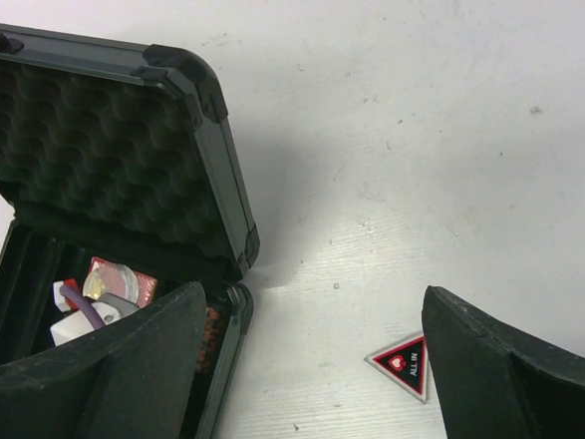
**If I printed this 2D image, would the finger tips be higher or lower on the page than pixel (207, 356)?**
The finger tips are higher in the 2D image.

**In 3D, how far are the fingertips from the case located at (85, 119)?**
The Euclidean distance from the gripper fingertips to the case located at (85, 119) is 30.4 centimeters.

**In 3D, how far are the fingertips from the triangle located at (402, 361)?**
The Euclidean distance from the gripper fingertips to the triangle located at (402, 361) is 30.0 centimeters.

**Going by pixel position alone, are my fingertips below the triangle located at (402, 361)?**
No.

